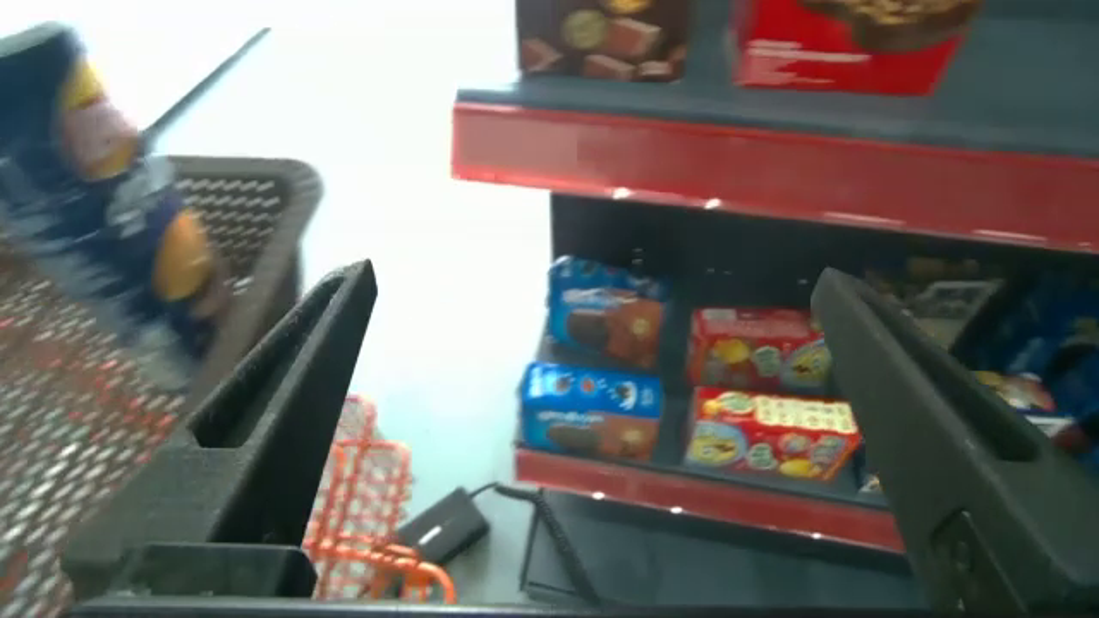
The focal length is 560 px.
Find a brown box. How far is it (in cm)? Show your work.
Position in the image: (605, 40)
Edges: (519, 41), (687, 41)
Size in pixels = 687 - 519 = 168 px
Physical size ~ 8.4 cm
Depth = focal length * physical size / size in pixels = 560 * 8.4 / 168 = 28.0 cm
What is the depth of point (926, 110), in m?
0.268
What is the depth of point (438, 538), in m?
1.056
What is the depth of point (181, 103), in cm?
205.2
